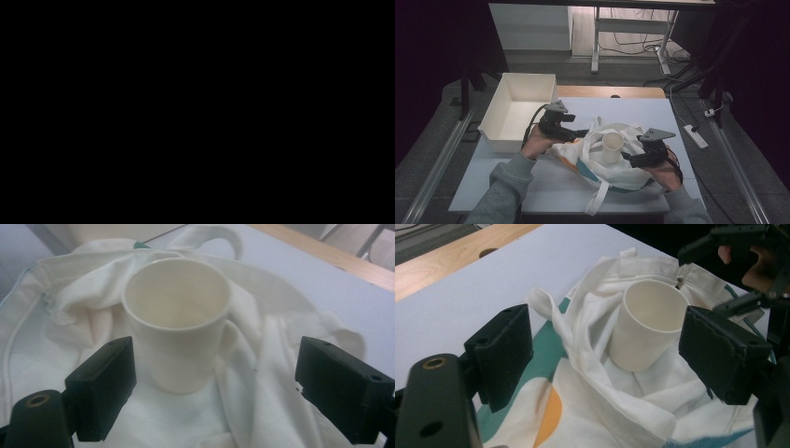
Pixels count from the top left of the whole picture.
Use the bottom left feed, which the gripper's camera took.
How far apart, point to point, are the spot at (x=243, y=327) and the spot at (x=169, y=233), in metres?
approximately 0.283 metres
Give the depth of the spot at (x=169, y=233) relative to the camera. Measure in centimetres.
approximately 37.7 centimetres
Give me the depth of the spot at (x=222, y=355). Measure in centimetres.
approximately 19.4 centimetres
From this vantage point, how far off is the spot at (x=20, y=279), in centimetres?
approximately 16.0 centimetres
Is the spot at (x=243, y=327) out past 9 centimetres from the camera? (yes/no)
yes
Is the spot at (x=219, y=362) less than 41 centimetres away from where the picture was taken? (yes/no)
yes
